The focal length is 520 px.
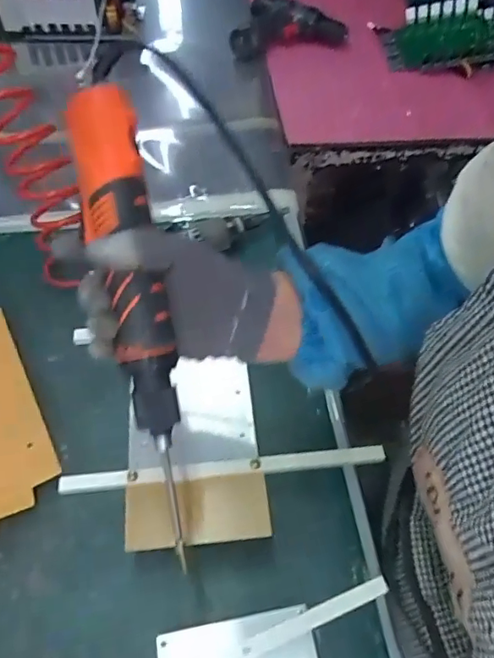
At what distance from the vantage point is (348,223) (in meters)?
1.182

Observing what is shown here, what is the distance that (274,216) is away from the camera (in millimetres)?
710

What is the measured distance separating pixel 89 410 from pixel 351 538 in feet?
0.981

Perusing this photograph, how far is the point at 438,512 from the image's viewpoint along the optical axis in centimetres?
30.5

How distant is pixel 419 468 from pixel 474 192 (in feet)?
0.584

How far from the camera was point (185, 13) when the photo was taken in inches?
51.34

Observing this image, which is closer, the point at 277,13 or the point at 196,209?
the point at 196,209

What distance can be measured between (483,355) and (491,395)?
0.023m

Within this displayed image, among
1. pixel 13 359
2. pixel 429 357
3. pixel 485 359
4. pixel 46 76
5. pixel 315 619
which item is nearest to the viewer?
pixel 485 359

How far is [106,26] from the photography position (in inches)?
40.44

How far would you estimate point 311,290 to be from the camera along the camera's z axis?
0.350 metres

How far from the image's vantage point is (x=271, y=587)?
1.556ft

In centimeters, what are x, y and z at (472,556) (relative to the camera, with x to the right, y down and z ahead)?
(11.1, 11.3, 25.8)

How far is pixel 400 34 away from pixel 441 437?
3.169 feet

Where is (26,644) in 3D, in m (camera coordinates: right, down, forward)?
(-0.186, 0.266, 0.441)

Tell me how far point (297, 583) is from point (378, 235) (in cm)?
91.3

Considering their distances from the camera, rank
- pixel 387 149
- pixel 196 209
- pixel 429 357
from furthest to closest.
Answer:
pixel 387 149
pixel 196 209
pixel 429 357

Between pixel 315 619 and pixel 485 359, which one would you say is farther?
pixel 315 619

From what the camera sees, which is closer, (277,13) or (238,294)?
(238,294)

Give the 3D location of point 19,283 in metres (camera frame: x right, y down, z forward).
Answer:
(-0.279, -0.055, 0.638)

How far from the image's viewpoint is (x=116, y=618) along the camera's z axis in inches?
17.92

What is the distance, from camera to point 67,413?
56.0cm

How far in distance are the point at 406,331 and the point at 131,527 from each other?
0.279 m
